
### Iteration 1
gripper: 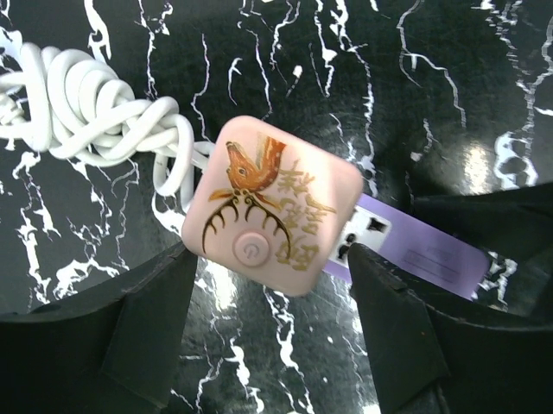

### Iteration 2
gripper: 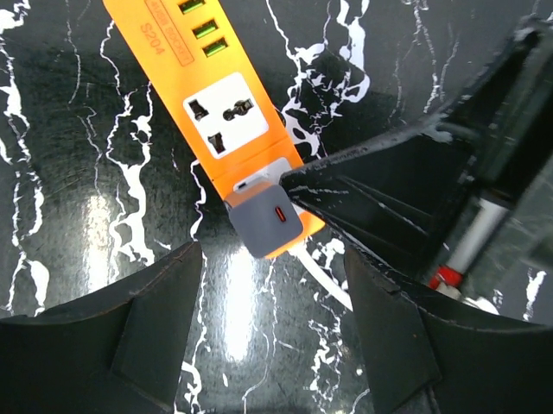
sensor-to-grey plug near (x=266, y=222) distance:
15 cm
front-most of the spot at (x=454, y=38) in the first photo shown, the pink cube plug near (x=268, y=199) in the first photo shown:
the pink cube plug near (x=268, y=199) in the first photo shown
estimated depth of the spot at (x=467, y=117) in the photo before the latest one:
21 cm
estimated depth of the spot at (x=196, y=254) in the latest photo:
14 cm
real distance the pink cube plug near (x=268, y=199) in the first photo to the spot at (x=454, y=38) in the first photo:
17 cm
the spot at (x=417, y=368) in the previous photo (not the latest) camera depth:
8 cm
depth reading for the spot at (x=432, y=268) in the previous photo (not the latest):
19 cm
